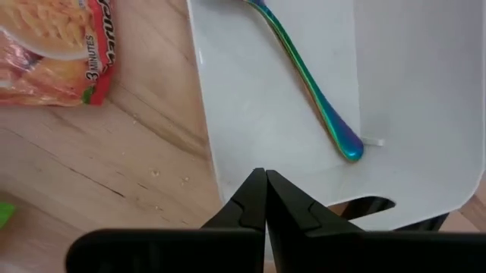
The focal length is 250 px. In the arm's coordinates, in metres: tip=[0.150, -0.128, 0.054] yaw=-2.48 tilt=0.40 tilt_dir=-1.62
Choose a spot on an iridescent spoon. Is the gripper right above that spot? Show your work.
Iridescent spoon: at (348, 142)
Spot straight below the gripper: (233, 157)
Gap right in the image ≈ 0.088 m
Gap up in the image ≈ 0.010 m
Image right, in the arm's axes = (cos(yaw), sin(yaw)) = (cos(-2.48), sin(-2.48)) = (-0.789, -0.614)
Image up, in the arm's axes = (-sin(yaw), cos(yaw)) = (0.614, -0.789)
Move = gap right × image right + gap up × image up = 0.088 × (-0.789, -0.614) + 0.010 × (0.614, -0.789) = (-0.063, -0.062) m
New position = tip + move = (0.150, -0.128) + (-0.063, -0.062) = (0.087, -0.190) m
Length of the move = √((-0.063)² + (-0.062)²) = 0.088 m
Lined up (within 0.02 m)? 0.088 ≥ 0.02, so no
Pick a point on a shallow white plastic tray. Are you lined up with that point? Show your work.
Shallow white plastic tray: at (399, 46)
Spot straight below the gripper: (233, 157)
Gap right in the image ≈ 0.100 m
Gap up in the image ≈ 0.074 m
Image right, in the arm's axes = (cos(yaw), sin(yaw)) = (cos(-2.48), sin(-2.48)) = (-0.789, -0.614)
Image up, in the arm's axes = (-sin(yaw), cos(yaw)) = (0.614, -0.789)
Move = gap right × image right + gap up × image up = 0.100 × (-0.789, -0.614) + 0.074 × (0.614, -0.789) = (-0.033, -0.120) m
New position = tip + move = (0.150, -0.128) + (-0.033, -0.120) = (0.117, -0.248) m
Length of the move = √((-0.033)² + (-0.120)²) = 0.124 m
Lined up (within 0.02 m)? 0.124 ≥ 0.02, so no
